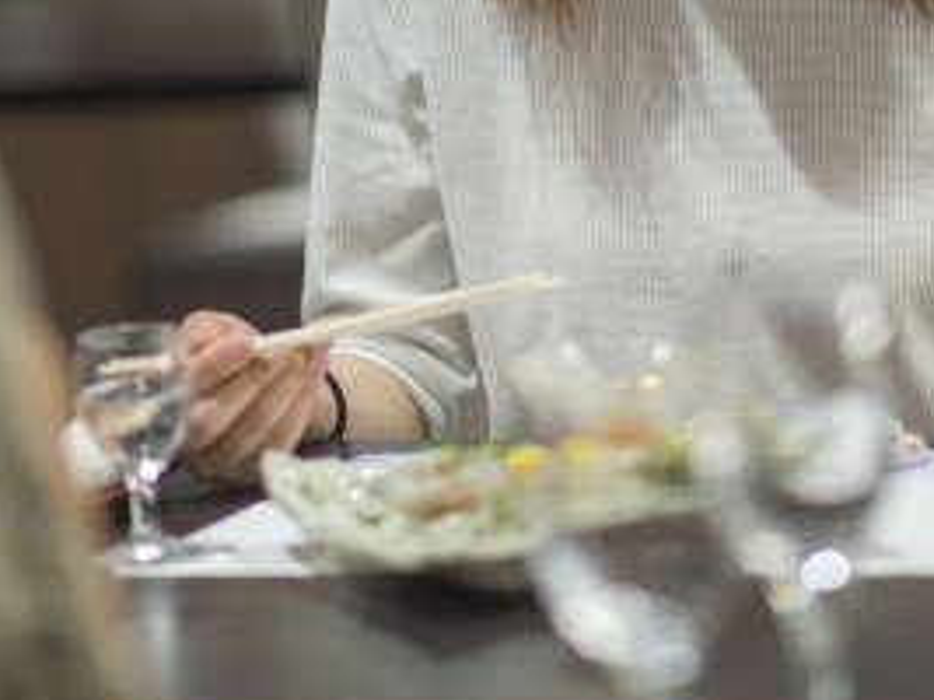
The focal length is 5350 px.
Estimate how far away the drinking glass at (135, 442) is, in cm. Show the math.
Endpoints: (131, 321), (139, 563)
Actual size ≈ 9.3 cm
Size in pixels = √((139 − 131)² + (563 − 321)²) = 242 px
Distance = focal length × actual size ÷ size in pixels = 5350 × 9.3 ÷ 242 = 205.6 cm
